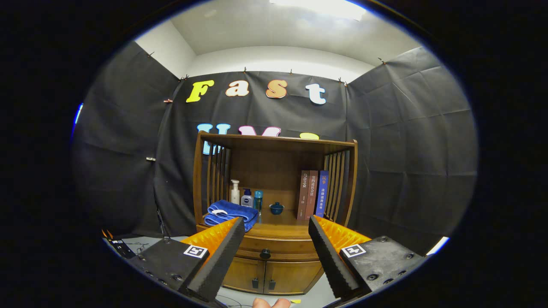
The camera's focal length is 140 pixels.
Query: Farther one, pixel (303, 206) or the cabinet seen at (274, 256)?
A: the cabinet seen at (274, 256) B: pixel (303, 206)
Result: B
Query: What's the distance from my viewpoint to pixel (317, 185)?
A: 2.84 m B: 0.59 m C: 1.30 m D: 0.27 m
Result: B
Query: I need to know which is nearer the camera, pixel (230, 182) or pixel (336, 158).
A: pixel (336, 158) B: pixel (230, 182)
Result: A
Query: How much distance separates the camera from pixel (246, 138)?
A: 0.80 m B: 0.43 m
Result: B
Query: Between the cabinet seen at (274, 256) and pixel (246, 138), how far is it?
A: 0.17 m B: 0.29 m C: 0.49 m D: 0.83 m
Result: C
